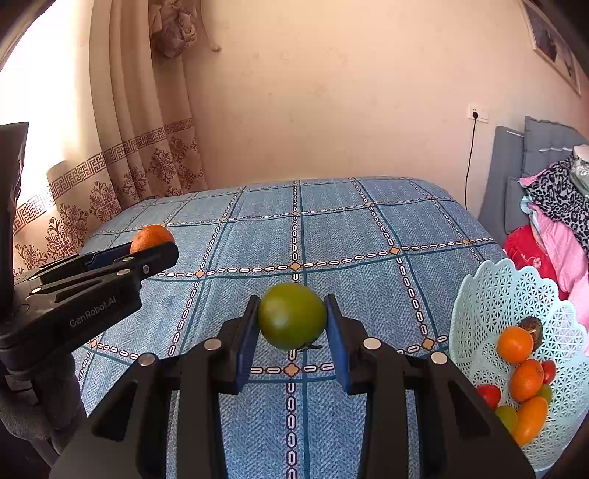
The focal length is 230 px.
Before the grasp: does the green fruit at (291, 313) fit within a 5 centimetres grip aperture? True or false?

True

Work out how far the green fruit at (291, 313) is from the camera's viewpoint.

Roughly 10 centimetres

